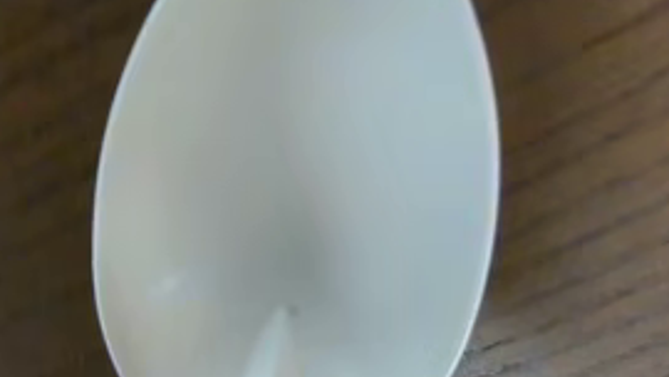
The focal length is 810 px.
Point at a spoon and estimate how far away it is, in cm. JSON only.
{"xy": [296, 184], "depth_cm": 8.0}
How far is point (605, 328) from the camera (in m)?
0.088
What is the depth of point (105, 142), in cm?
8.1
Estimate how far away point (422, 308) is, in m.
0.084
